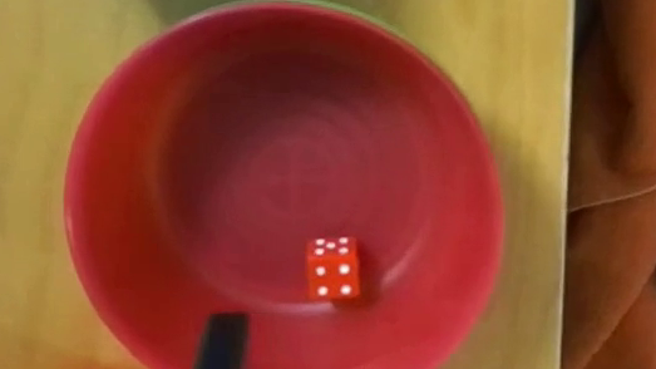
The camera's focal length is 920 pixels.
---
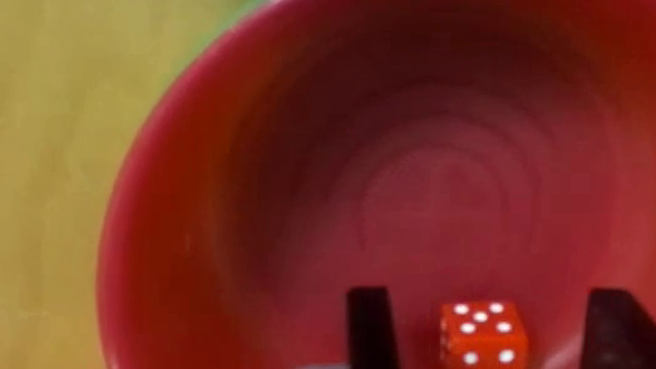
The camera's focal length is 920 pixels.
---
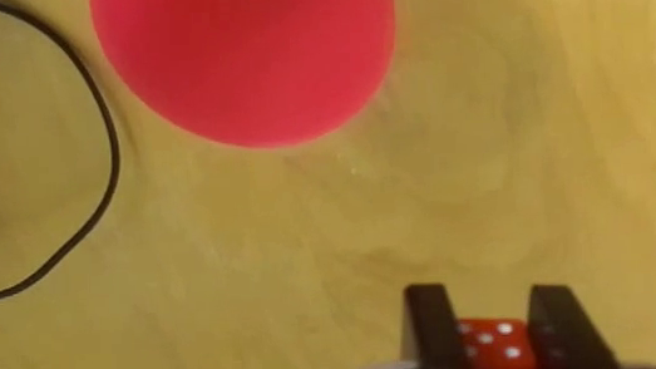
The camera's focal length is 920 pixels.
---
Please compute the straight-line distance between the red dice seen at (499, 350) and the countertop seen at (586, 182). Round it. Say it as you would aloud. twenty-one centimetres
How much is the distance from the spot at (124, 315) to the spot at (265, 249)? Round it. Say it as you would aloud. nine centimetres
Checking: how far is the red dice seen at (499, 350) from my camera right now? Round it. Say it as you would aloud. sixteen centimetres
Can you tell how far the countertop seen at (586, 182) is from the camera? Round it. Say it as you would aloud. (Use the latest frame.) thirty-six centimetres
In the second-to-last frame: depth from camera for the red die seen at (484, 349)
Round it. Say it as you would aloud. nineteen centimetres
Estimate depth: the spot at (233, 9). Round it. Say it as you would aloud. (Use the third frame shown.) twenty-nine centimetres
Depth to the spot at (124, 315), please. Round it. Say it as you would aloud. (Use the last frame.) forty-three centimetres
